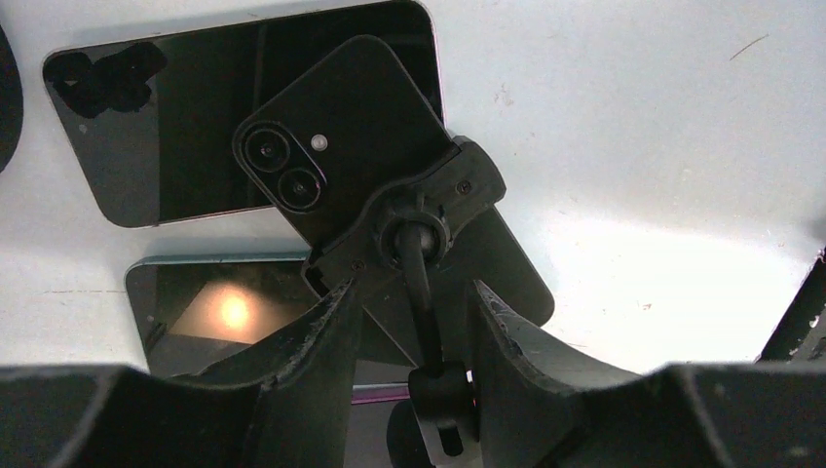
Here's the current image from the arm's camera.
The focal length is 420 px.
How much more must the gripper move forward for its fingers to be level with the phone at 348,134? Give it in cm. 5.3 cm
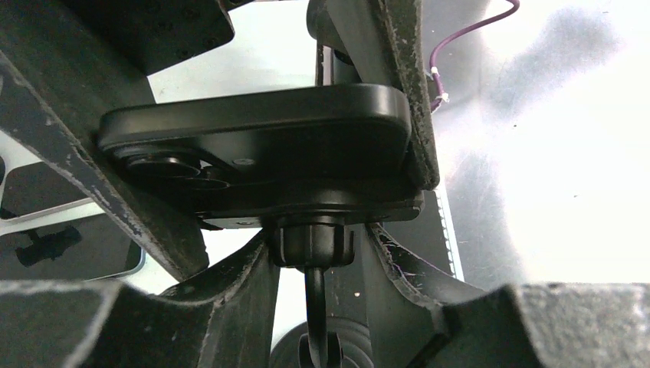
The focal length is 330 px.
How much more must the gripper move forward for its fingers to be level with the phone at 39,191? Give it in cm. 14.2 cm
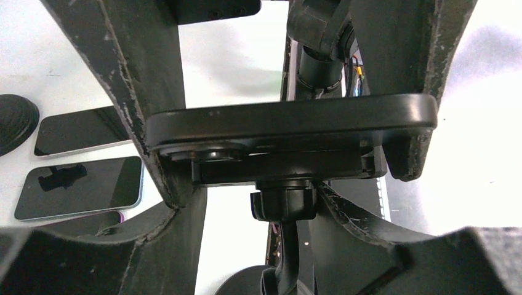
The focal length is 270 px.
How much more must the gripper move forward for its fingers to be level with the phone at 96,185? Give it in cm. 9.3 cm
